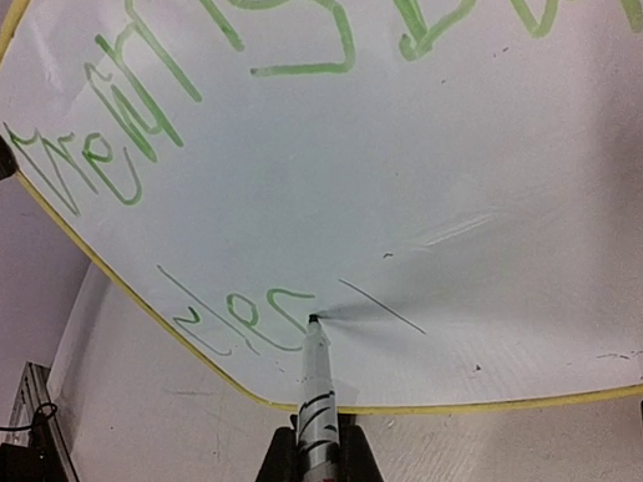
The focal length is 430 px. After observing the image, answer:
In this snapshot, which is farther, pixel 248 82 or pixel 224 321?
pixel 224 321

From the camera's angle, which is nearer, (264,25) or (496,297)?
(264,25)

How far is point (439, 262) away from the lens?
0.112 meters

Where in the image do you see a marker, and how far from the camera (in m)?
(318, 411), 0.099 m

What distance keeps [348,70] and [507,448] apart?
166mm

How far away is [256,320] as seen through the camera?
0.165m

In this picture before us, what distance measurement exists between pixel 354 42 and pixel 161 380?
1.117 feet

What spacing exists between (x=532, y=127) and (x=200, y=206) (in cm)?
9.5

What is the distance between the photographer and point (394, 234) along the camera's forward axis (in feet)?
0.361

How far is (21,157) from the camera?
5.61 inches

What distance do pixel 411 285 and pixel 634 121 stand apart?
0.075m

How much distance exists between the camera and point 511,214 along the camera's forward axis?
0.094m

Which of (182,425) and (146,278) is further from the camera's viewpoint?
(182,425)

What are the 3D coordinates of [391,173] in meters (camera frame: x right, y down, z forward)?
(0.016, -0.015, 0.097)

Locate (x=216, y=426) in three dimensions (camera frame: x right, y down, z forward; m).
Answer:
(-0.074, 0.132, 0.279)

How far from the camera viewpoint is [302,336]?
162mm

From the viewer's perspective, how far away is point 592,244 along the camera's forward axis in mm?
91

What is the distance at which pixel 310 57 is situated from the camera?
0.273 ft
